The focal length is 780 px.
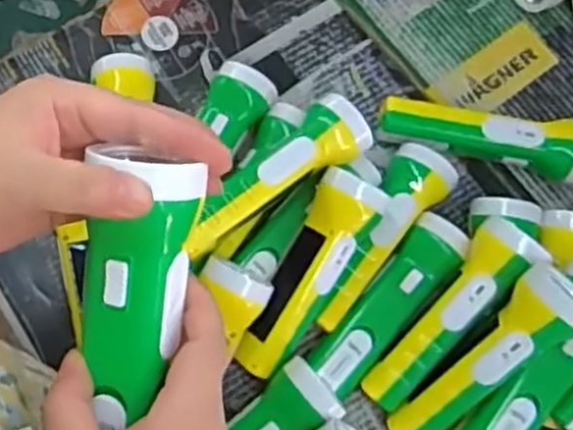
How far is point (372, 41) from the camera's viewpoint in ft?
2.457

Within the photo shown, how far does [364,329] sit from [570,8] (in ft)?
1.215

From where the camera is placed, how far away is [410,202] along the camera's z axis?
2.194 feet

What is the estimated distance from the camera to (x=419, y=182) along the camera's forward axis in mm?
659

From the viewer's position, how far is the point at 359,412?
0.674 metres

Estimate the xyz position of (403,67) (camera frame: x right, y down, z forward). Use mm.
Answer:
(104, -136, 748)

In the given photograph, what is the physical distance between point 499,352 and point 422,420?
78 millimetres

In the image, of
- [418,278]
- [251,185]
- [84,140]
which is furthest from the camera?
[418,278]

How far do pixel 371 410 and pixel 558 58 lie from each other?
370 mm

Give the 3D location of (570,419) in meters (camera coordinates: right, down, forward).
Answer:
(0.204, 0.151, 0.637)

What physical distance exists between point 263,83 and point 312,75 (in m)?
0.070

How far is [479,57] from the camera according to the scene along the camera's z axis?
0.762m

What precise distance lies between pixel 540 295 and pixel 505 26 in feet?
0.966

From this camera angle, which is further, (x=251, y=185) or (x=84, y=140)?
(x=251, y=185)

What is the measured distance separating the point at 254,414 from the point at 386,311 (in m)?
0.137

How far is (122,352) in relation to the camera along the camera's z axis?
338mm

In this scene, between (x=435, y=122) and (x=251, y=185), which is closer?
(x=251, y=185)

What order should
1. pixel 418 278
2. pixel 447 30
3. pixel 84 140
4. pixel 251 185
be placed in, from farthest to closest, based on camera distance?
pixel 447 30, pixel 418 278, pixel 251 185, pixel 84 140

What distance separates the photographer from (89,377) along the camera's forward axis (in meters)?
0.337

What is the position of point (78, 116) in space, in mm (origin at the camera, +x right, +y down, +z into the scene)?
(-88, -42, 321)

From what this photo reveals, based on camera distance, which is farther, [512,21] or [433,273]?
[512,21]

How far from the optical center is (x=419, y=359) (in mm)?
634

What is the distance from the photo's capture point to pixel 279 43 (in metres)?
0.729
